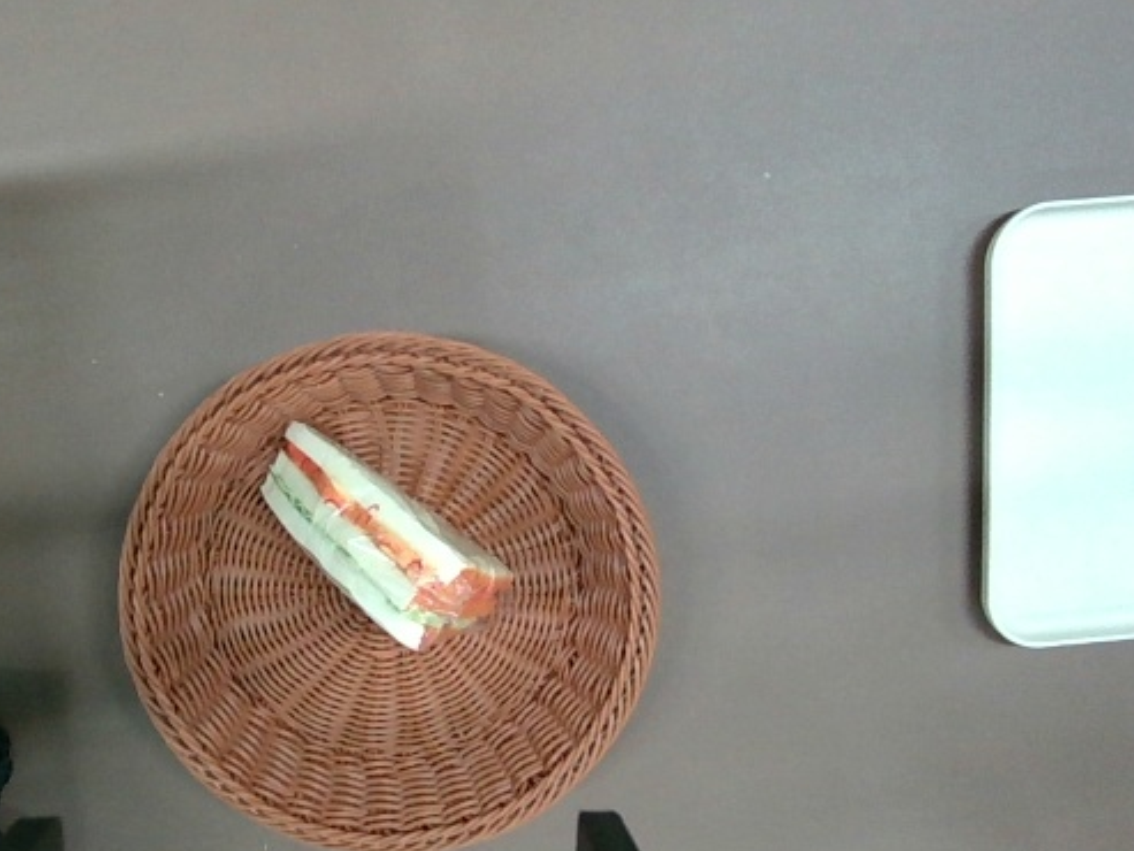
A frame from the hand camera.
In terms of the image's left and right, which way does the sandwich at (380, 534) go to reach the basket at (201, 665)? left
Is the width of the basket at (201, 665) small enough for fingers that open to 100 millimeters? no
Vertical direction only, in the image: which way is the sandwich at (380, 534) from the basket at (201, 665), up or down? up
